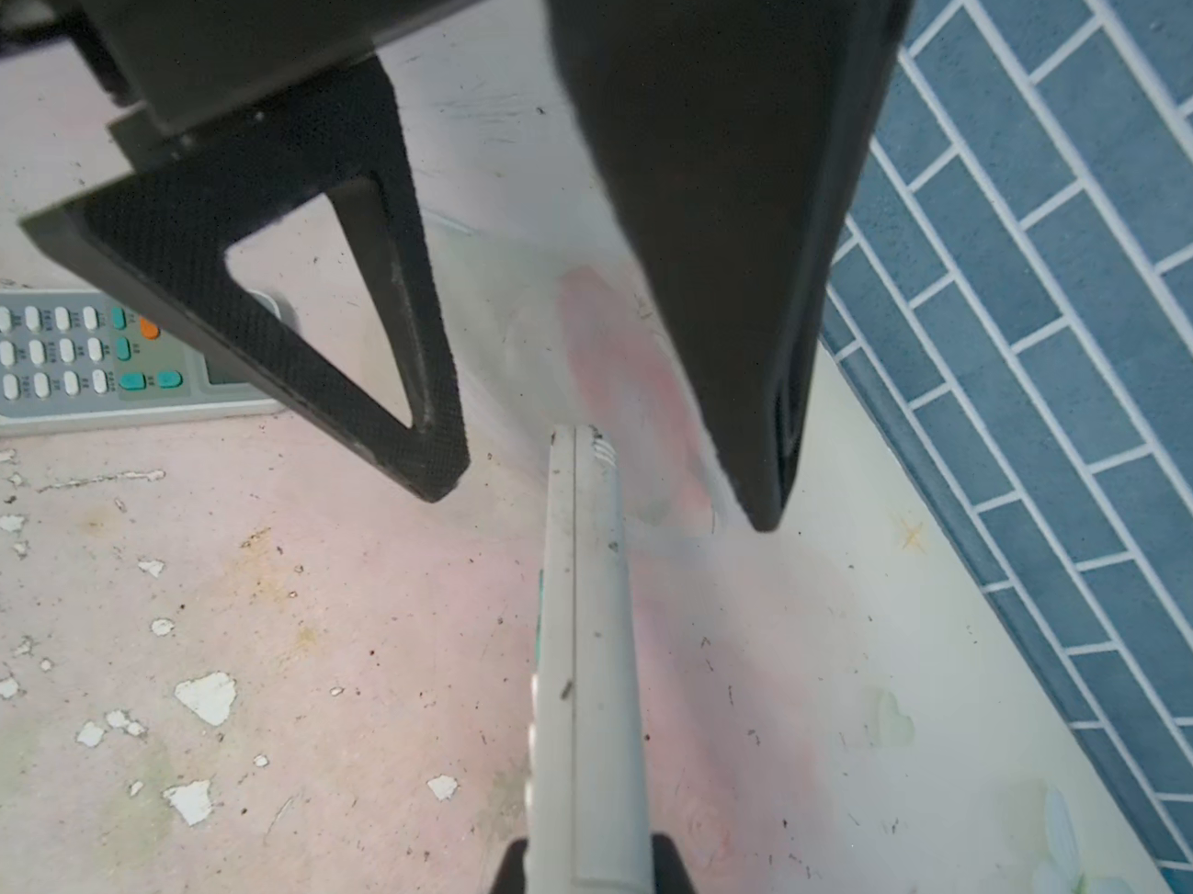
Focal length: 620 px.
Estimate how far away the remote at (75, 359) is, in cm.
25.5
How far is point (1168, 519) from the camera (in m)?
0.404
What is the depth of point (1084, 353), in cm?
40.1
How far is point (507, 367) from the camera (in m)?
0.356
